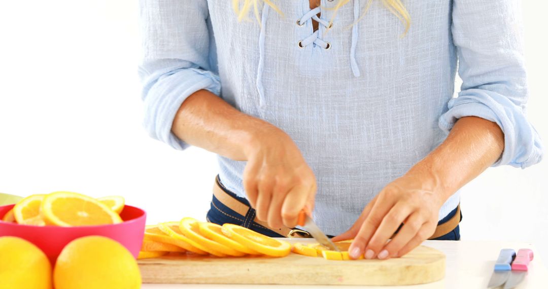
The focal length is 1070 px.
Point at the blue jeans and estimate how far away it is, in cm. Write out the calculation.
Location: (247, 220)
Endpoints: (208, 213), (458, 231)
Size in the image = √((458 - 208)² + (231 - 213)²) = 251 px
Physical size ≈ 32.9 cm
Distance = focal length × physical size / size in the image = 1070 × 32.9 / 251 = 140.3 cm
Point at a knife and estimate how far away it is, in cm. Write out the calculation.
Location: (315, 230)
Endpoints: (299, 213), (337, 251)
Size in the image = √((337 - 299)² + (251 - 213)²) = 54 px
Physical size ≈ 6.0 cm
Distance = focal length × physical size / size in the image = 1070 × 6.0 / 54 = 118.9 cm
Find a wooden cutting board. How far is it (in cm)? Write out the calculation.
Location: (296, 269)
Endpoints: (142, 269), (445, 267)
Size in the image = √((445 - 142)² + (269 - 267)²) = 303 px
Physical size ≈ 32.0 cm
Distance = focal length × physical size / size in the image = 1070 × 32.0 / 303 = 113.0 cm
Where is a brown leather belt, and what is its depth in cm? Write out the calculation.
Location: (303, 233)
Endpoints: (213, 194), (452, 229)
Size in the image = √((452 - 213)² + (229 - 194)²) = 242 px
Physical size ≈ 31.4 cm
Distance = focal length × physical size / size in the image = 1070 × 31.4 / 242 = 138.8 cm
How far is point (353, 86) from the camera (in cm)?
133.6
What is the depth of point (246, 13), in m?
1.34
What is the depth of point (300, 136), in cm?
136.2
